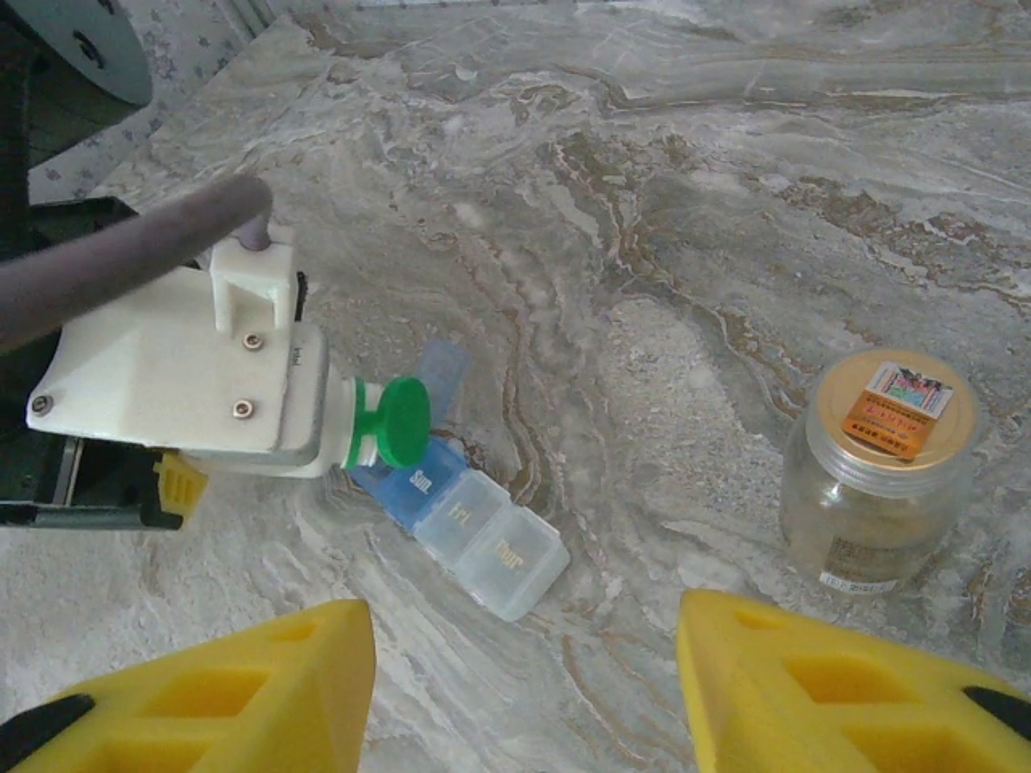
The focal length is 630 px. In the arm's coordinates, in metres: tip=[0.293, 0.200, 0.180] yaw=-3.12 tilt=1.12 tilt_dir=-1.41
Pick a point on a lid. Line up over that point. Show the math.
Lid: pixel (861, 466)
Where the gripper would land: (661, 762)
Error right in the image ≈ 0.071 m
Error up in the image ≈ 0.052 m
Image right, in the arm's axes = (cos(yaw), sin(yaw)) = (cos(-3.12), sin(-3.12)) = (-1.000, -0.022)
Image up, in the arm's axes = (-sin(yaw), cos(yaw)) = (0.022, -1.000)
Move = error right · image right + error up · image up = 0.071 · (-1.000, -0.022) + 0.052 · (0.022, -1.000) = (-0.070, -0.054) m
New position = tip + move = (0.293, 0.200) + (-0.070, -0.054) = (0.223, 0.146) m
Distance to move = √((-0.070)² + (-0.054)²) = 0.088 m
Lined up already (within 0.02 m)? 0.088 ≥ 0.02, so no
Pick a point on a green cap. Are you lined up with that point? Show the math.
Green cap: pixel (398, 425)
Where the gripper would land: (661, 762)
Error right in the image ≈ -0.082 m
Error up in the image ≈ 0.119 m
Image right, in the arm's axes = (cos(yaw), sin(yaw)) = (cos(-3.12), sin(-3.12)) = (-1.000, -0.022)
Image up, in the arm's axes = (-sin(yaw), cos(yaw)) = (0.022, -1.000)
Move = error right · image right + error up · image up = -0.082 · (-1.000, -0.022) + 0.119 · (0.022, -1.000) = (0.085, -0.117) m
New position = tip + move = (0.293, 0.200) + (0.085, -0.117) = (0.378, 0.083) m
Distance to move = √(0.085² + (-0.117)²) = 0.145 m
Lined up (within 0.02 m)? 0.145 ≥ 0.02, so no
